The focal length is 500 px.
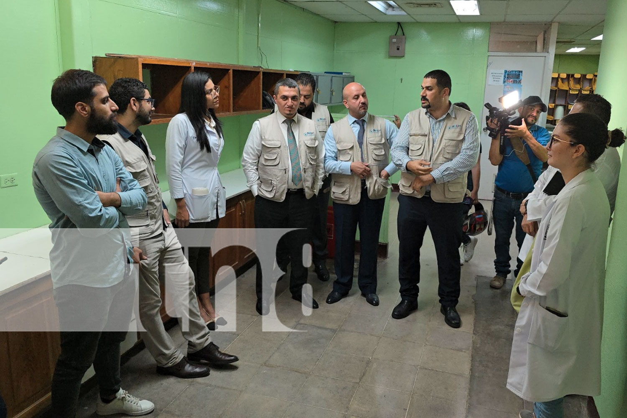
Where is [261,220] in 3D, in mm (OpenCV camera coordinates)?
(-372, 83, 3598)

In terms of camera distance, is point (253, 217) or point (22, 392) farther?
point (253, 217)

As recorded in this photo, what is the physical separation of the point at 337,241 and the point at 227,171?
5.53ft

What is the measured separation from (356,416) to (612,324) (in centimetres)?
130

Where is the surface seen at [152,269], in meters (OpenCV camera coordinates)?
(-0.84, 0.32, 2.61)

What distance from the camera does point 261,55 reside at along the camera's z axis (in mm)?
5402

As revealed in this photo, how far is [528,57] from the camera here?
708 centimetres

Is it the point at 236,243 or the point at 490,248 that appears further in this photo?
the point at 490,248

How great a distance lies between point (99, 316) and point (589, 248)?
1998mm

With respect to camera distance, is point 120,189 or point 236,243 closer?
point 120,189

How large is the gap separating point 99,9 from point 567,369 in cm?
326

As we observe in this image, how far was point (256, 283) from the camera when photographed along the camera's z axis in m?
4.02

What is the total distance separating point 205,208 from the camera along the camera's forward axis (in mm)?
3215

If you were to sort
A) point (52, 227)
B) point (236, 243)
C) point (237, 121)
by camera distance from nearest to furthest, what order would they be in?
point (52, 227) → point (236, 243) → point (237, 121)

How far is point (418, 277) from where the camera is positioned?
370 cm

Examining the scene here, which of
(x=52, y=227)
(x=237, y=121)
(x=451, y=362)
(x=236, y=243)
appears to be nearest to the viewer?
(x=52, y=227)

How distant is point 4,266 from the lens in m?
2.33

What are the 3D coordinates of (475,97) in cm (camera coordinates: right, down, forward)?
(241, -166, 741)

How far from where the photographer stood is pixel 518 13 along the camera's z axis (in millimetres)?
6195

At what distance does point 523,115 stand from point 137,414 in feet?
10.8

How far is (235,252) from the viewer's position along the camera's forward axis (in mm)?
4172

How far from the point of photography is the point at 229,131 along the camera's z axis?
4.94m

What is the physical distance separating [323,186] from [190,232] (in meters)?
1.25
